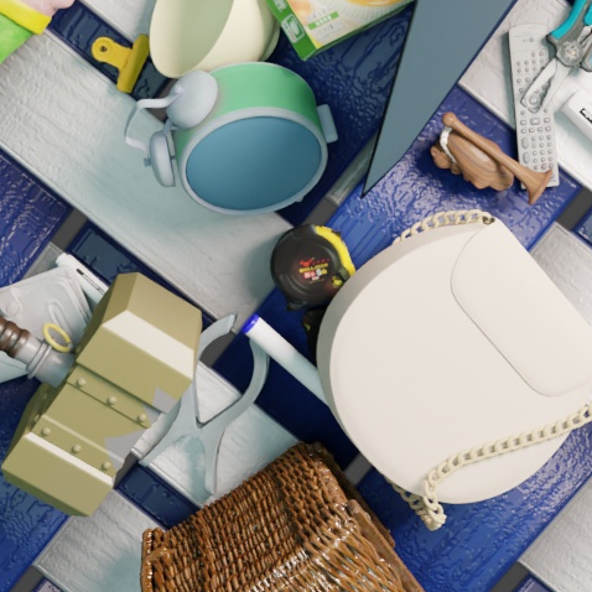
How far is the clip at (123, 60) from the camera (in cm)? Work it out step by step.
Edge pixels: (98, 37), (130, 93)
True size ≈ 5.5 cm
Apparent size = √((130 − 98)² + (93 − 37)²) = 64 px
Focal length ≈ 1140 px
Distance = focal length × true size ÷ apparent size = 1140 × 5.5 ÷ 64 = 98.0 cm
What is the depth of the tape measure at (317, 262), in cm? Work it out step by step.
Edge pixels: (312, 224), (312, 309)
True size ≈ 7.3 cm
Apparent size = 309 − 224 = 85 px
Distance = focal length × true size ÷ apparent size = 1140 × 7.3 ÷ 85 = 97.9 cm
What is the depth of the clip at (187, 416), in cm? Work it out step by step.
Edge pixels: (222, 318), (150, 466)
True size ≈ 14.5 cm
Apparent size = √((222 − 150)² + (466 − 318)²) = 165 px
Distance = focal length × true size ÷ apparent size = 1140 × 14.5 ÷ 165 = 100.2 cm
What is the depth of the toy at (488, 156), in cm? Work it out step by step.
Edge pixels: (441, 135), (541, 195)
True size ≈ 9.7 cm
Apparent size = √((541 − 441)² + (195 − 135)²) = 117 px
Distance = focal length × true size ÷ apparent size = 1140 × 9.7 ÷ 117 = 94.5 cm
